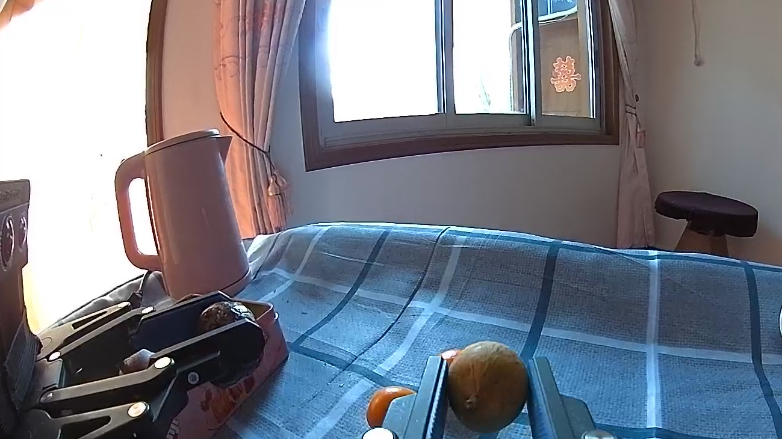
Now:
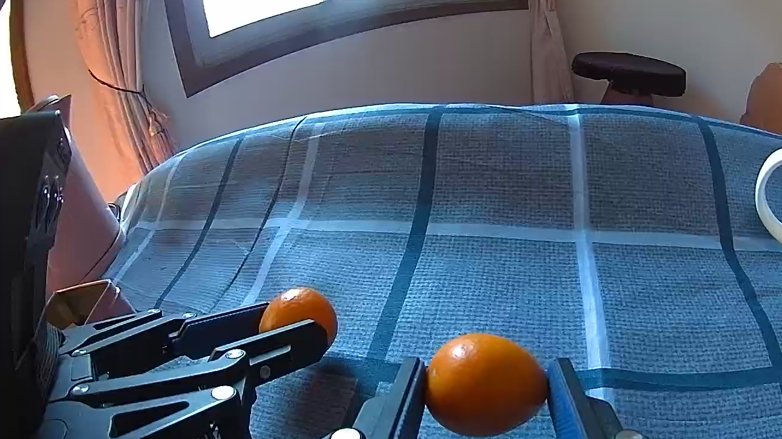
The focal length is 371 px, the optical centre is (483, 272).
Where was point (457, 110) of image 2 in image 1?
[570, 247]
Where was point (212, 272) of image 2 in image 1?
[359, 327]
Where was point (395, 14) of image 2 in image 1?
[501, 137]
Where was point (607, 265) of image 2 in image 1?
[666, 368]
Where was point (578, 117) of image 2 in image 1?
[657, 262]
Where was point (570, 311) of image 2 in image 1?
[638, 394]
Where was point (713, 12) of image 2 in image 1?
out of view
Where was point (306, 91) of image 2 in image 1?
[414, 194]
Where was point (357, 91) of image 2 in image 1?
[459, 205]
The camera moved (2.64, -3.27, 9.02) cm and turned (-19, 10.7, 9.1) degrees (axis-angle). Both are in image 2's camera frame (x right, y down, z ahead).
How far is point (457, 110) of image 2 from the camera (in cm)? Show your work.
Match in image 1: (570, 247)
Lens distortion: too large to triangulate
Depth ≈ 26.5 cm
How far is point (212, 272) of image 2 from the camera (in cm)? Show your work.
Match in image 1: (359, 327)
Lens distortion: too large to triangulate
Depth ≈ 22.7 cm
